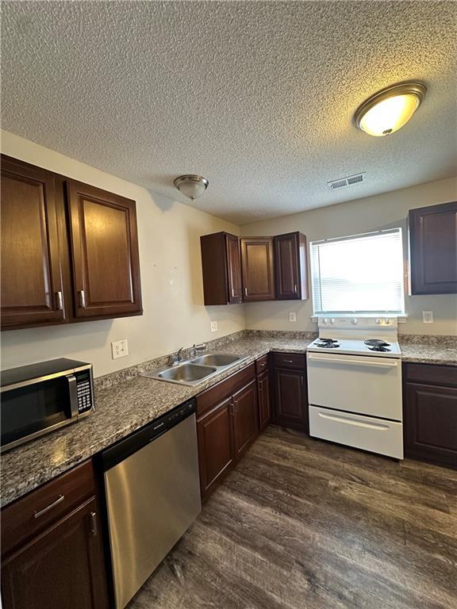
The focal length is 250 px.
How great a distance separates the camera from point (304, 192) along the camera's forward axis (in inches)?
98.1

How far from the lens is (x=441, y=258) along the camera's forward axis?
2139mm

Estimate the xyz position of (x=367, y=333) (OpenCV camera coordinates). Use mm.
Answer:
(1516, 315, 2699)

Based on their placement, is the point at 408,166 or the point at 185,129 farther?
the point at 408,166

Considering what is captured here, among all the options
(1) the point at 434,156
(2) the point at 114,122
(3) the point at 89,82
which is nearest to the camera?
(3) the point at 89,82

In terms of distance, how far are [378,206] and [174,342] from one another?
8.50ft

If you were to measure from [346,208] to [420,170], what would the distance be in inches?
30.4

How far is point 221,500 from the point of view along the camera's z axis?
1.82m

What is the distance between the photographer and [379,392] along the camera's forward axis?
2.15 metres

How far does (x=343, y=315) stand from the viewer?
2.90 metres

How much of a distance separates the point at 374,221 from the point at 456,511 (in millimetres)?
2519

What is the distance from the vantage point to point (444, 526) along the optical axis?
5.07 feet

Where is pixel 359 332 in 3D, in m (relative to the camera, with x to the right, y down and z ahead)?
(1.45, 0.31, 2.75)

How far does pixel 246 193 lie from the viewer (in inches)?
96.3

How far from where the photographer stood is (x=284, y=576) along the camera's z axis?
4.31 ft

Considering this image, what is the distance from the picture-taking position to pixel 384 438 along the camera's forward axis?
215cm

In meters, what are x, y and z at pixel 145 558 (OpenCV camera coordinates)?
(-0.43, 1.30, 1.27)

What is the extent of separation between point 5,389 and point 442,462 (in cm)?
303

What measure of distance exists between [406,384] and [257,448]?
146 centimetres

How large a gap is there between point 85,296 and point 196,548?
1.63 m

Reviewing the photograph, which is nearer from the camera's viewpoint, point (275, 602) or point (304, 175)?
point (275, 602)

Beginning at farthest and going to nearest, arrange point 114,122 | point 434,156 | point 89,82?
1. point 434,156
2. point 114,122
3. point 89,82

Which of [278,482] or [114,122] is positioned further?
[278,482]
